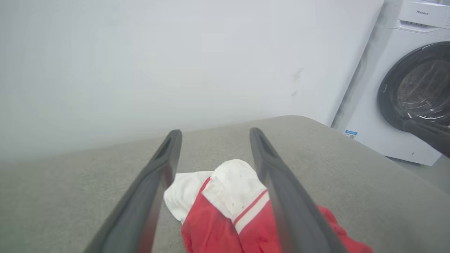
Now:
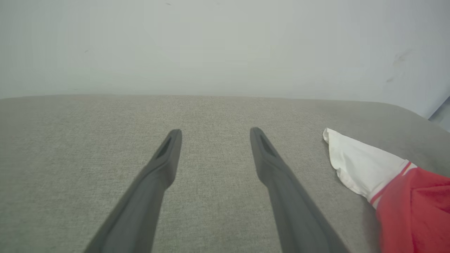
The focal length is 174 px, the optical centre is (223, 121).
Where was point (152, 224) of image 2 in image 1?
on the gripper
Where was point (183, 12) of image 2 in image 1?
[82, 63]
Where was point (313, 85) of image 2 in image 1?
[231, 109]
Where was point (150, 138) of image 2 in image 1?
[38, 208]
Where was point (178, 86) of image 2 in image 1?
[92, 134]
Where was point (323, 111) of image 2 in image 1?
[228, 136]
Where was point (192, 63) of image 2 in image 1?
[103, 109]
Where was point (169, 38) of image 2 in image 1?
[72, 89]
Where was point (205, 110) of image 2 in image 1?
[108, 161]
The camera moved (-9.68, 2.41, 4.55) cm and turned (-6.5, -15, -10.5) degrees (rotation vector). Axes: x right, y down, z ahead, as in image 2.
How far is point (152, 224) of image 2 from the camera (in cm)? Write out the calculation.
Match in image 1: it moves with the camera, so can't triangulate
Depth: about 6.5 cm
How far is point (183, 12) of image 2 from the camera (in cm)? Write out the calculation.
Match in image 1: (82, 63)
Lens distortion: too large to triangulate
Depth: about 41.1 cm
